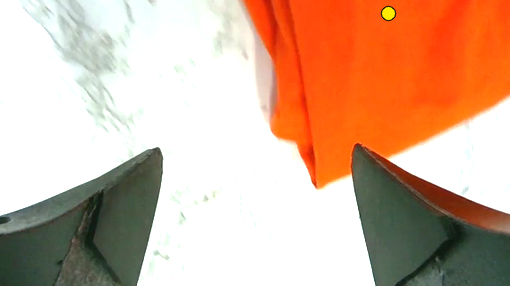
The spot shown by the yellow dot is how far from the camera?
7.5 inches
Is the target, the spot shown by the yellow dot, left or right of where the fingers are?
right
